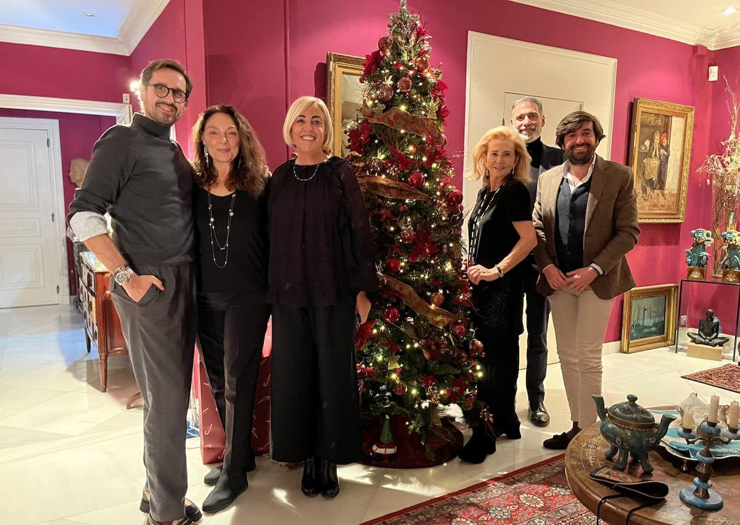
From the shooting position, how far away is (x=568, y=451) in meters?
1.66

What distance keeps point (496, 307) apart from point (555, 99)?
228 centimetres

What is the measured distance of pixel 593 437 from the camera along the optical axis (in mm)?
1741

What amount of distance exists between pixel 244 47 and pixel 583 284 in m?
2.09

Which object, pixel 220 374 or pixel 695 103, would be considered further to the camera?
pixel 695 103

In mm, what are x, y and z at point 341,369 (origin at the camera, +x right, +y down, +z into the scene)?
(-122, 466, 2254)

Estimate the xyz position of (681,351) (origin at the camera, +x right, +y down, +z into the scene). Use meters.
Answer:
(2.85, 0.81, 4.76)

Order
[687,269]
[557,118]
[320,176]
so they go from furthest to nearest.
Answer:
[687,269]
[557,118]
[320,176]

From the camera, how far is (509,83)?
3.82 meters

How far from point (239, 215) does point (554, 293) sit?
1633 millimetres

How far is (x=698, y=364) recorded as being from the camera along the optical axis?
4344 millimetres

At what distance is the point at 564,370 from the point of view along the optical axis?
275 cm

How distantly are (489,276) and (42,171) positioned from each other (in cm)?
596

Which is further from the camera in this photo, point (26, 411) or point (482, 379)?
point (26, 411)

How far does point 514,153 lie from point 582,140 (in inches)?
12.6

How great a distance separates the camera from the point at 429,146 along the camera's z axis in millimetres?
2484

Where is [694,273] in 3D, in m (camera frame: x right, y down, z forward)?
(2.87, 0.10, 4.60)

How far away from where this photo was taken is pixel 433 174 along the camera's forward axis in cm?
251

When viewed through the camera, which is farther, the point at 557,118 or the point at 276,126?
the point at 557,118

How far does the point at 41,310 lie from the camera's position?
614 centimetres

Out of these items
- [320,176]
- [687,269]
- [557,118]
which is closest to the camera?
[320,176]

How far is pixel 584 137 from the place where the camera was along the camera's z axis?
2.49m

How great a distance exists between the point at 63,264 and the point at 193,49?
4705 mm
